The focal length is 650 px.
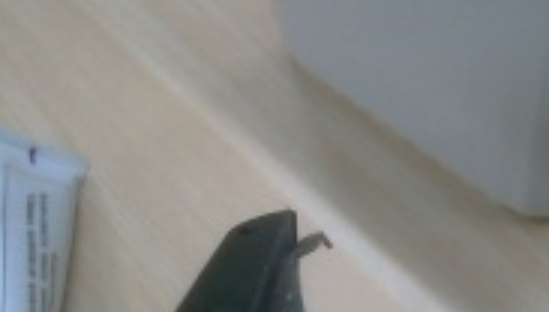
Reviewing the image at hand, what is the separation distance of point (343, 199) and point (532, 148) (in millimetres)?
75

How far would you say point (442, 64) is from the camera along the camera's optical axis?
0.603ft

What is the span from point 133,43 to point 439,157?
0.150 m

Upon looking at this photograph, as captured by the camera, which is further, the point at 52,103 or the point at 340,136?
the point at 52,103

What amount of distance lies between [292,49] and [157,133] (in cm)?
6.3

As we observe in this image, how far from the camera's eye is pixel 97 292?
0.755ft

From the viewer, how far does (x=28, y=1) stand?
1.108 ft

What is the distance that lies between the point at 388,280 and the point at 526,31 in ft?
0.310

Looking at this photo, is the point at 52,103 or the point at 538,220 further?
the point at 52,103

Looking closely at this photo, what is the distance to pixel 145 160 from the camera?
0.859 feet

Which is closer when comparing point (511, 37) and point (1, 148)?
point (511, 37)

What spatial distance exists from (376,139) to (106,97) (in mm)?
115

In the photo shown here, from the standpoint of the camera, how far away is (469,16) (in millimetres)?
160

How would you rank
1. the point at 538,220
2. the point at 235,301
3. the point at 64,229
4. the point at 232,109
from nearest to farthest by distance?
1. the point at 235,301
2. the point at 538,220
3. the point at 64,229
4. the point at 232,109

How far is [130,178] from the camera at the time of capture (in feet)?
0.845

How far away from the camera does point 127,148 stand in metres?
0.267

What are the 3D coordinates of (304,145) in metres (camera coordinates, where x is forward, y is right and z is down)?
(0.249, 0.012, -0.004)

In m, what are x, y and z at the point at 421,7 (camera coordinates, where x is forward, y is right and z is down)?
(0.174, 0.040, -0.040)

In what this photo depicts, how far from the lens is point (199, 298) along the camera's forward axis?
7.8 centimetres

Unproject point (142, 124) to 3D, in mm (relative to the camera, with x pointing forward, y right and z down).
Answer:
(274, -51, -12)

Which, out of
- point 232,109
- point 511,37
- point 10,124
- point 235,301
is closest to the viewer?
point 235,301

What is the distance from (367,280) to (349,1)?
8.8 cm

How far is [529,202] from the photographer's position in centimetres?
19.9
